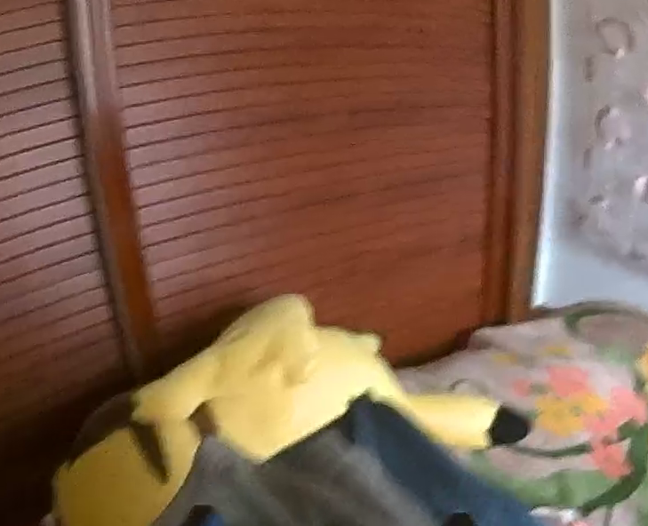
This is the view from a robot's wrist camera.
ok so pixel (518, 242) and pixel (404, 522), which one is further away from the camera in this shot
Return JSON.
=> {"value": "pixel (518, 242)"}
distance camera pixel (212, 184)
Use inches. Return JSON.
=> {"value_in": 27.1}
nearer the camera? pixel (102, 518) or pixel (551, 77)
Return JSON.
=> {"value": "pixel (102, 518)"}
